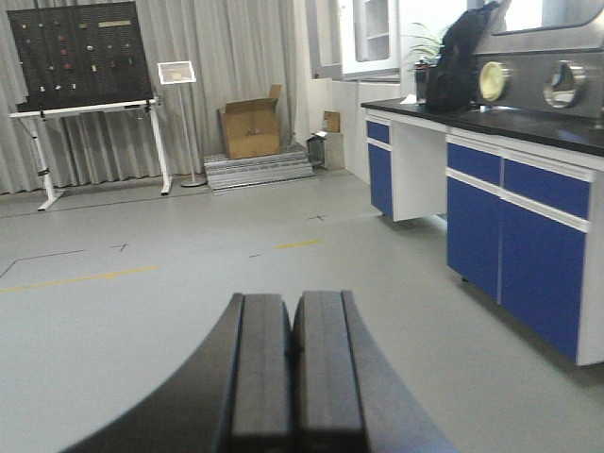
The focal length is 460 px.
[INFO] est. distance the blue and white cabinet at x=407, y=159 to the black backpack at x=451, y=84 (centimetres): 68
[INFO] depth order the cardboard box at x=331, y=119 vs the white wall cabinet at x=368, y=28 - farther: cardboard box
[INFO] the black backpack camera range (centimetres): 202
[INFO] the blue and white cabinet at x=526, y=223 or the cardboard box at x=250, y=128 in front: blue and white cabinet
